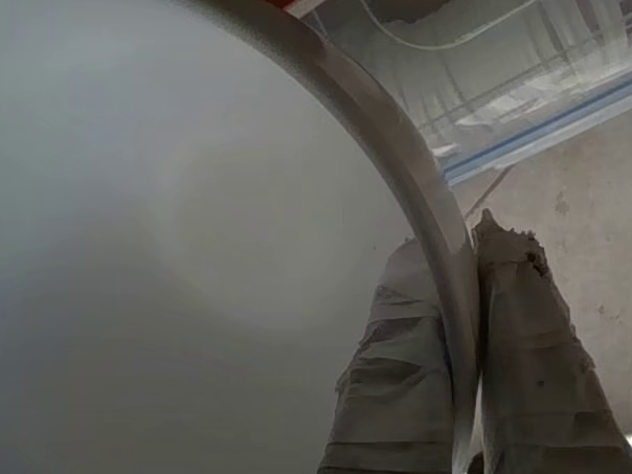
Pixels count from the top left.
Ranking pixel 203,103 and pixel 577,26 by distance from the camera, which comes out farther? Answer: pixel 577,26
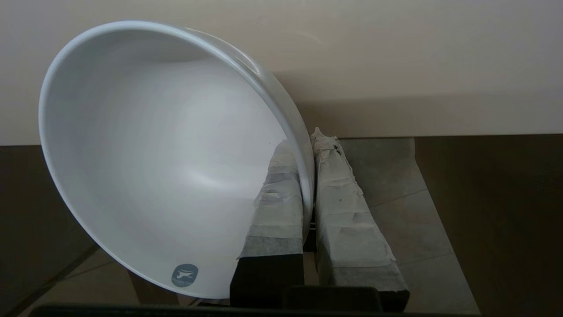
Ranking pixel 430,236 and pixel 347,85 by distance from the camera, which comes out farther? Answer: pixel 430,236
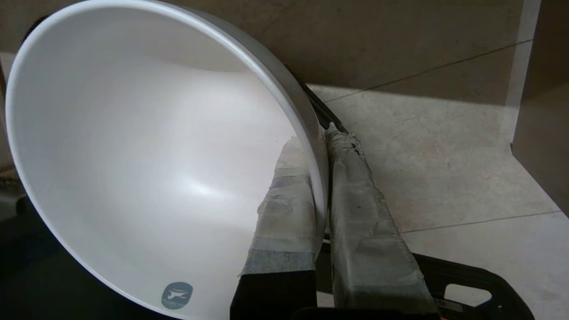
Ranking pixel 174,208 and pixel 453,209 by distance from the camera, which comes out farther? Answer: pixel 453,209
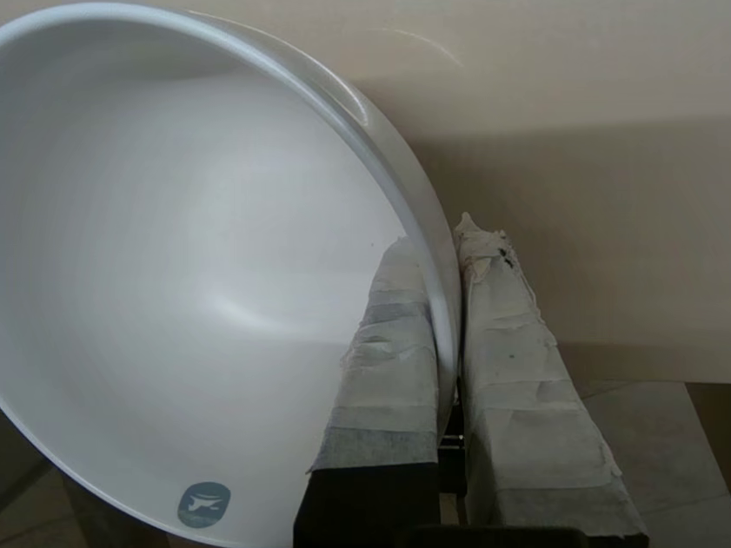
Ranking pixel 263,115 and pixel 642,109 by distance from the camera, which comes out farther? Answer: pixel 642,109
